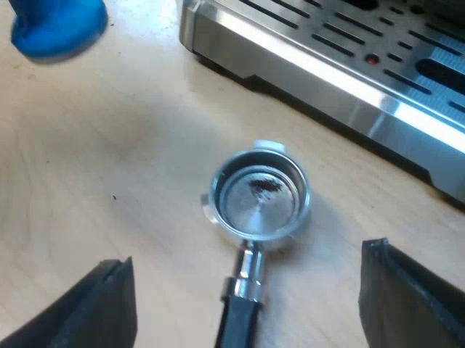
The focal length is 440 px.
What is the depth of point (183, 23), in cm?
37.6
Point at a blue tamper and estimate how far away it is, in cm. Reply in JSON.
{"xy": [54, 25], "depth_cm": 22.4}
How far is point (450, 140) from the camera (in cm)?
28.8
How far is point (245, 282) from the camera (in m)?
0.258
